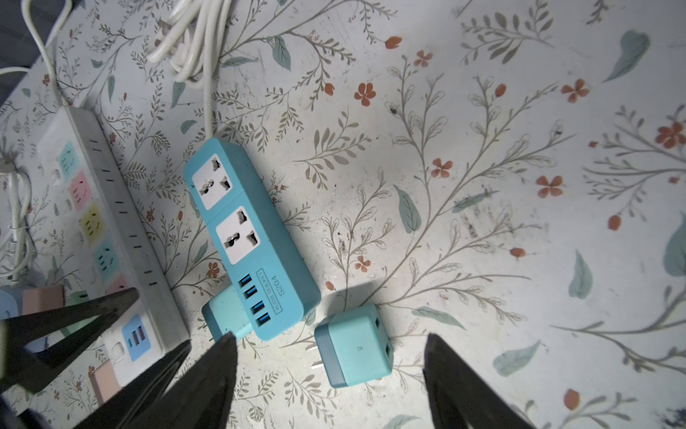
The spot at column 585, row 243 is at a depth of 15.1 cm.
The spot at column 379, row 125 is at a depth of 18.6 cm.
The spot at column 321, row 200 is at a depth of 20.2 cm.
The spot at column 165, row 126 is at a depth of 25.6 cm.
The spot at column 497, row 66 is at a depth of 16.2 cm.
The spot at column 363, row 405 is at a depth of 19.2 cm.
